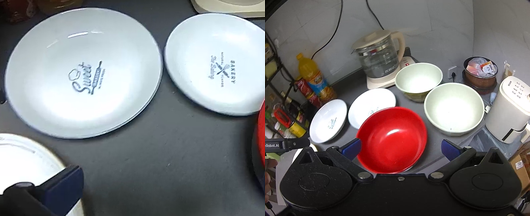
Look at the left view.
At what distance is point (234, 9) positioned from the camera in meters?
0.434

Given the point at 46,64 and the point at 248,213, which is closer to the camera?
the point at 248,213

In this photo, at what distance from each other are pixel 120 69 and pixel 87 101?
64 millimetres

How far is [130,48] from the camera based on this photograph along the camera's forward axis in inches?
15.65

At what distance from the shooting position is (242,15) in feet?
1.434

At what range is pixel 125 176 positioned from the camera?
33.3 centimetres

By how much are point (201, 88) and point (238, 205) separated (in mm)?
157

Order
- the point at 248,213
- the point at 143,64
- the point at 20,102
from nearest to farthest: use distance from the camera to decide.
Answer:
1. the point at 248,213
2. the point at 20,102
3. the point at 143,64

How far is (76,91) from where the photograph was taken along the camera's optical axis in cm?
38.1

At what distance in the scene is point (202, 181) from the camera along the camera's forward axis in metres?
0.328

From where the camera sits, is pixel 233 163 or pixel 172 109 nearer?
pixel 233 163

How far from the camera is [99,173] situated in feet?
1.096

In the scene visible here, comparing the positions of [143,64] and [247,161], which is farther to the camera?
[143,64]

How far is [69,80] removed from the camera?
390 mm

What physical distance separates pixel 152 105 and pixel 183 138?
2.34 inches

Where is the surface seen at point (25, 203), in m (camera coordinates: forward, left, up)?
(0.087, 0.035, -0.030)

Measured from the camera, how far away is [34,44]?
0.390 metres

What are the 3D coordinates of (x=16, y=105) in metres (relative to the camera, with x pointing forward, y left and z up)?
(0.336, 0.139, 0.003)

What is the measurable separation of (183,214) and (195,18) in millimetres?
271

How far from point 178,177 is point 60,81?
0.639 feet

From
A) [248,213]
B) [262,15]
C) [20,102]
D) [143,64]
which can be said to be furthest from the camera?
[262,15]

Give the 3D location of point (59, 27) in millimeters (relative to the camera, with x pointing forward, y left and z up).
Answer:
(406, 107, 112)

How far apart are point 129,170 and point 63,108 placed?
0.374 feet
